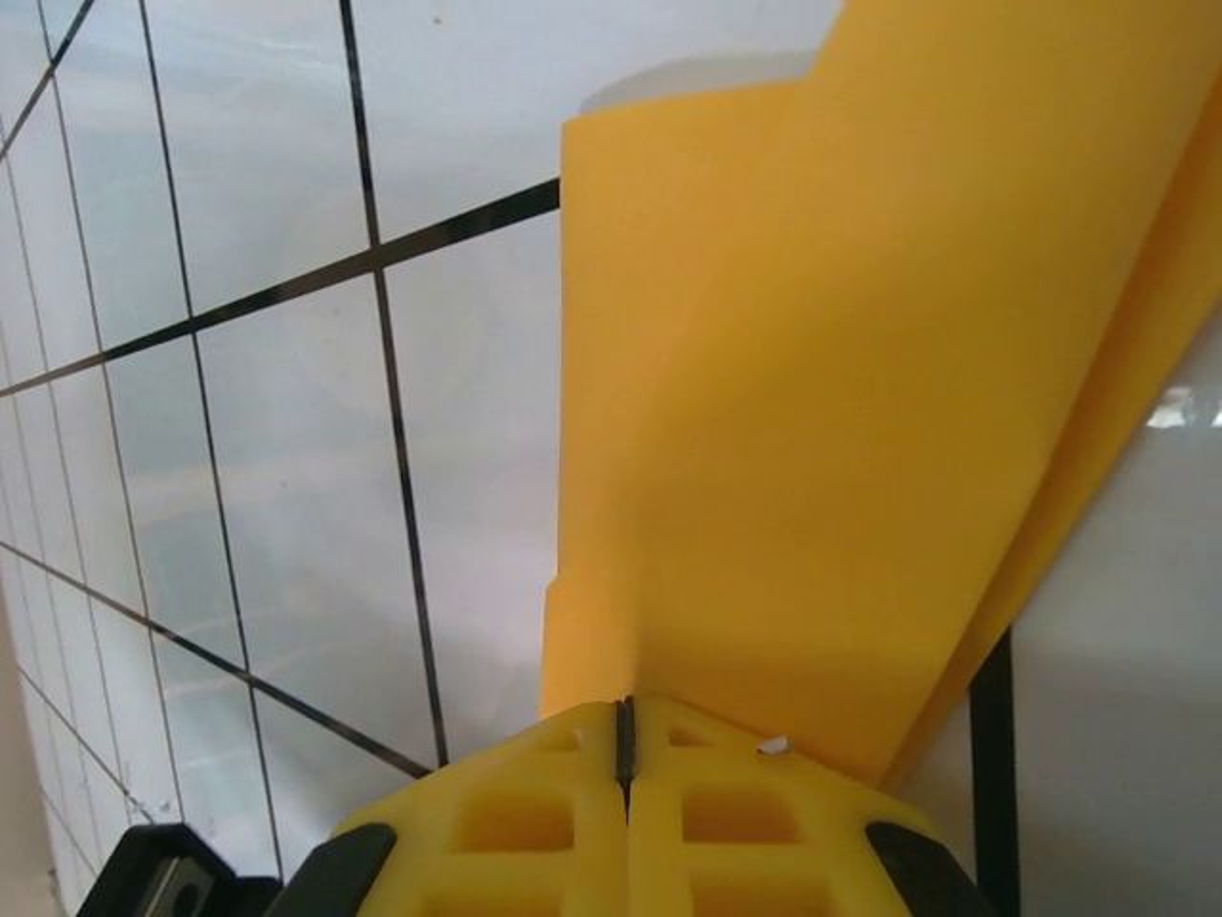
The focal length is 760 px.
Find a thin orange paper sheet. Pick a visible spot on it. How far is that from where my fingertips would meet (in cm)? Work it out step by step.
Where the fingertips would meet: pixel (627, 745), depth ~ 9.3 cm
Thin orange paper sheet: pixel (846, 277), depth ~ 7.0 cm
Forward = object depth - fingertip depth = 7.0 - 9.3 = -2.3 cm
Right of the fingertips ~ 2.0 cm
Down from the fingertips ~ -5.2 cm
Distance = sqrt(forward**2 + right**2 + down**2) = sqrt((-2.3)**2 + 2.0**2 + (-5.2)**2) = 6.0 cm
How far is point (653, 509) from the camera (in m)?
0.088
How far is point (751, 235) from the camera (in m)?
0.077
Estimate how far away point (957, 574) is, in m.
0.069
